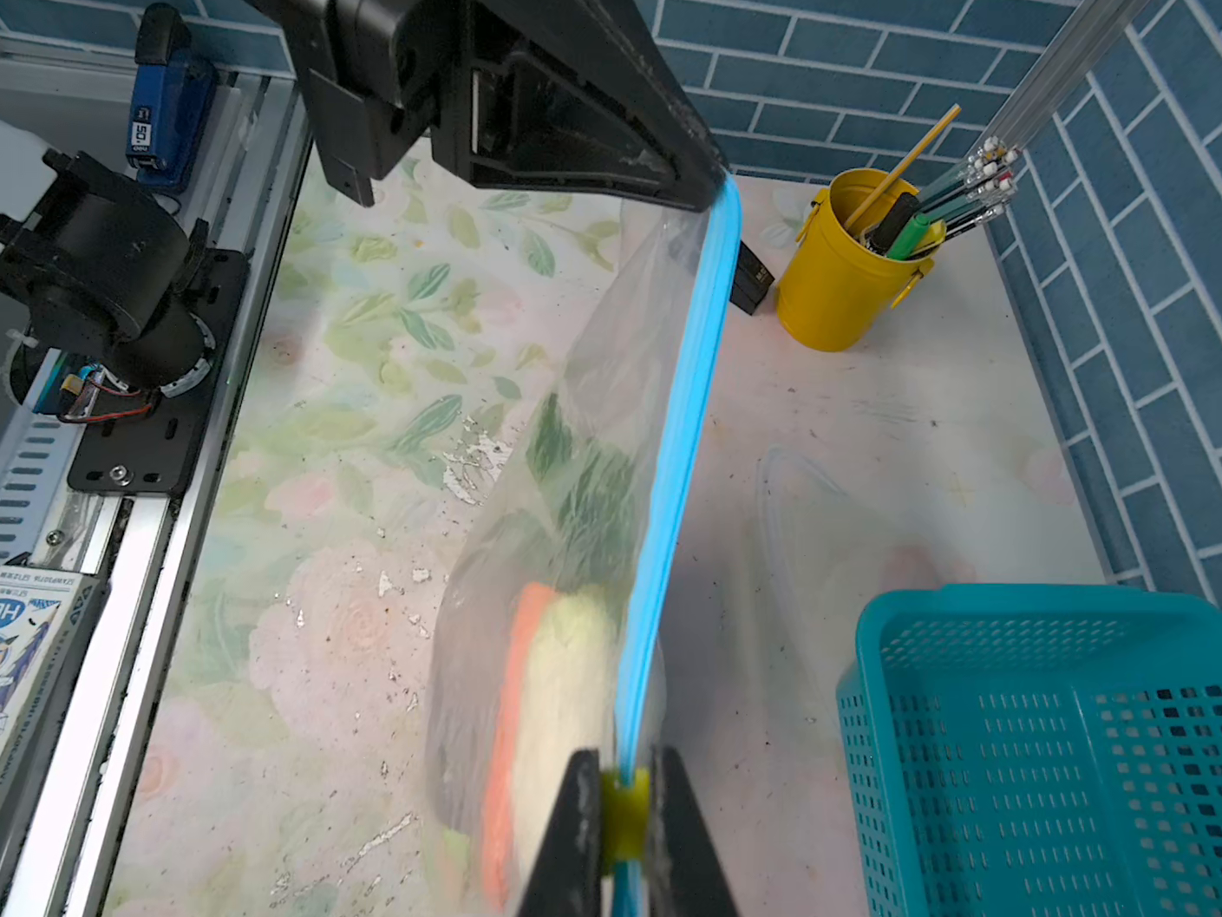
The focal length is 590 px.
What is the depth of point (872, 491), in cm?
49.7
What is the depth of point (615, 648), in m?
0.091
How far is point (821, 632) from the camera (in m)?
0.442
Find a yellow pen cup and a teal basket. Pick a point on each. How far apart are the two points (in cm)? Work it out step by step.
Yellow pen cup: pixel (836, 288), depth ≈ 48.6 cm
Teal basket: pixel (1079, 787), depth ≈ 42.1 cm
Difference in the image plane ≈ 38.1 cm
Depth difference = 48.6 - 42.1 = 6.5 cm
Straight-line distance = √(difference in the image plane² + depth difference²) = √(38.1² + 6.5²) = 38.7 cm
